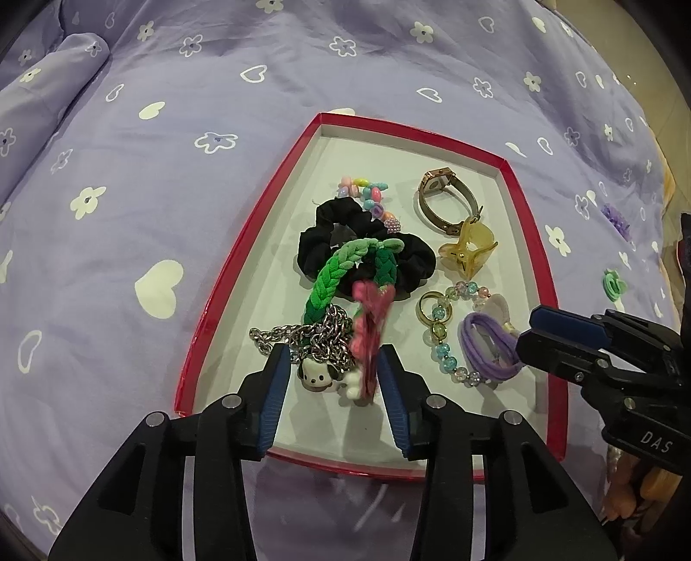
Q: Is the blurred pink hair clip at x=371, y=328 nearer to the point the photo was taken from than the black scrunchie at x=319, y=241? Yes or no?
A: yes
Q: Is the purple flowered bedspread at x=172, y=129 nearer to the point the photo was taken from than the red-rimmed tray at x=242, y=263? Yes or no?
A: no
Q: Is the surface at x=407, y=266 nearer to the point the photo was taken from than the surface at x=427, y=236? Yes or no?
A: yes
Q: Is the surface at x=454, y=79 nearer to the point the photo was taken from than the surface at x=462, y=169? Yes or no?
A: no
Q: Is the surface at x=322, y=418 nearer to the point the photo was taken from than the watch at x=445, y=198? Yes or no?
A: yes
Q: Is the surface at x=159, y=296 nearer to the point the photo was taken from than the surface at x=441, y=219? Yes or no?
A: yes
